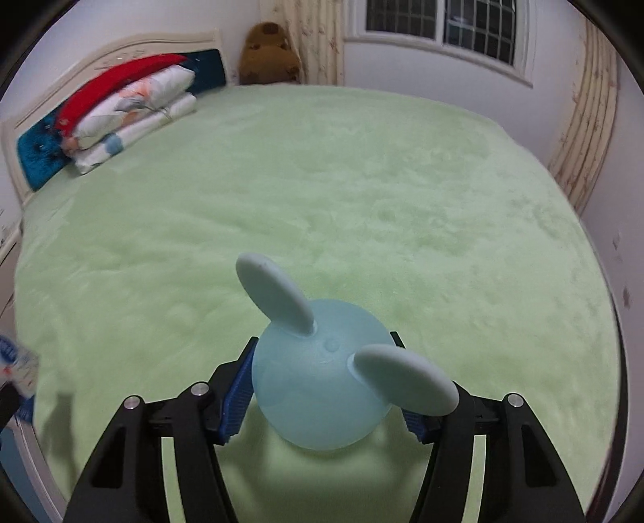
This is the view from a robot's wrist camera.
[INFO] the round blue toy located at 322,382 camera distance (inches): 3
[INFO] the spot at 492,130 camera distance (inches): 26
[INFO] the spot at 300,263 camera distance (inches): 8
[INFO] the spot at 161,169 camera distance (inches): 15
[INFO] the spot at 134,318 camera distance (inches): 7
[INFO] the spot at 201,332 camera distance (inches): 6
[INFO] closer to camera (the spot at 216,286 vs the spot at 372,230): spot at 216,286
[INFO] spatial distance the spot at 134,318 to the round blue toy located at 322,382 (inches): 7
